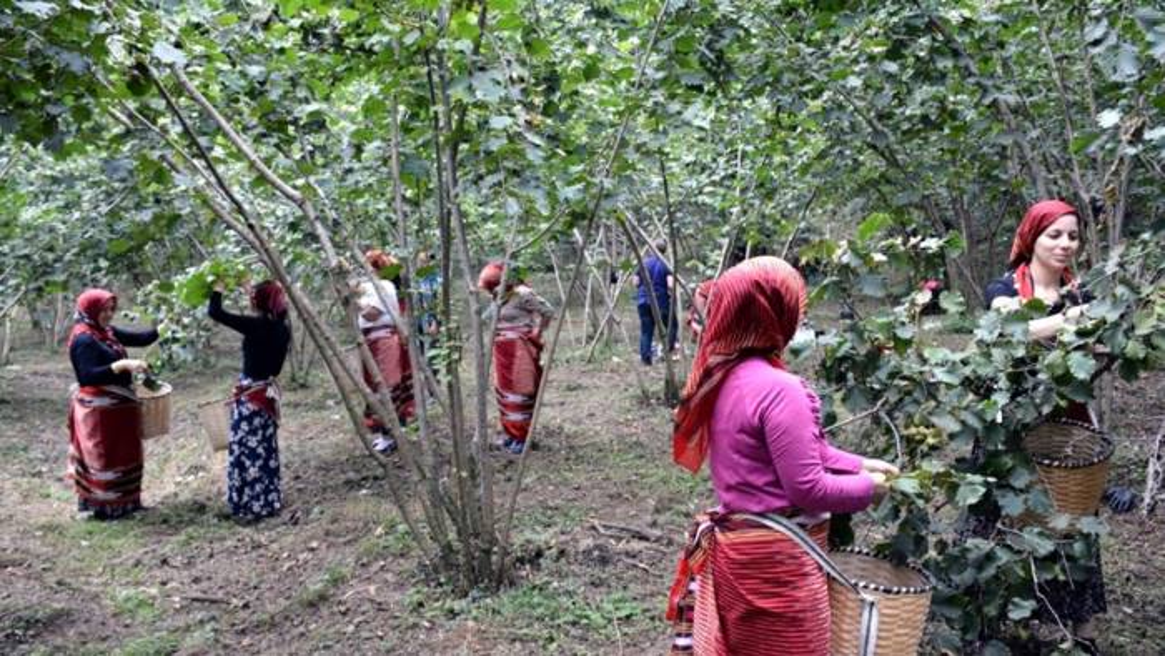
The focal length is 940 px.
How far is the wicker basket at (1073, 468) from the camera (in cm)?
313.7
